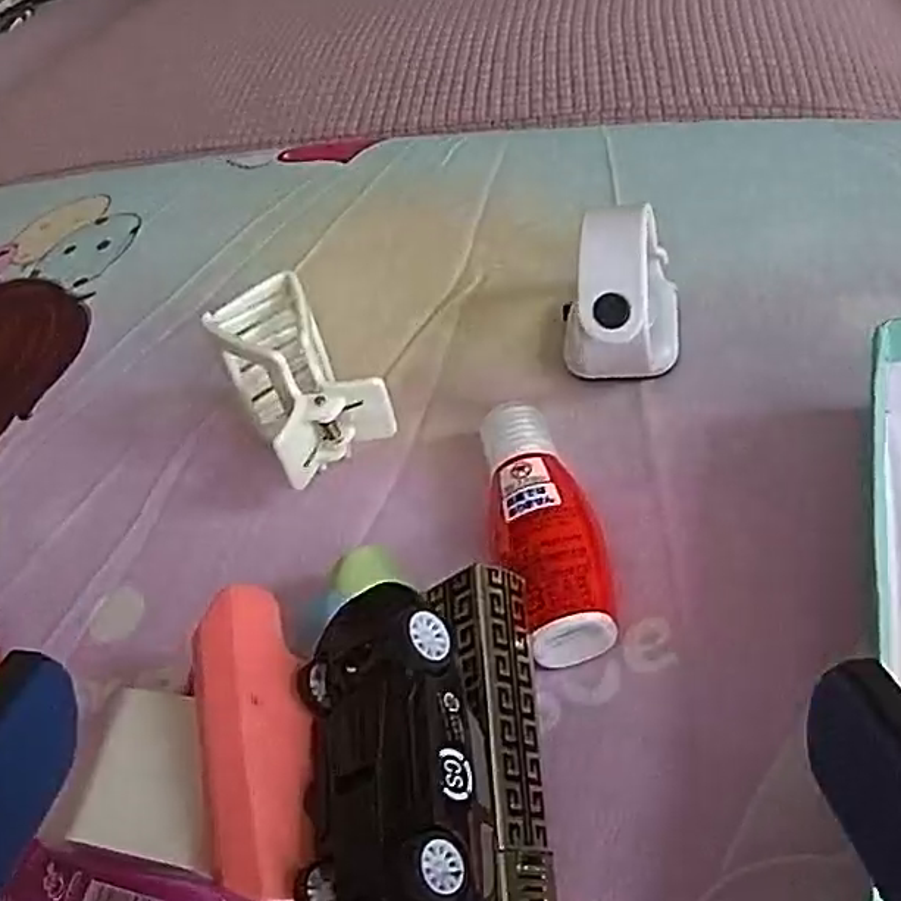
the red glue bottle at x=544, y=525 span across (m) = 0.026
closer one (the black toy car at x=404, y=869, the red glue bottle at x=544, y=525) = black toy car
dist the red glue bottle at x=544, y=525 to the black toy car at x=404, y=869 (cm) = 9.5
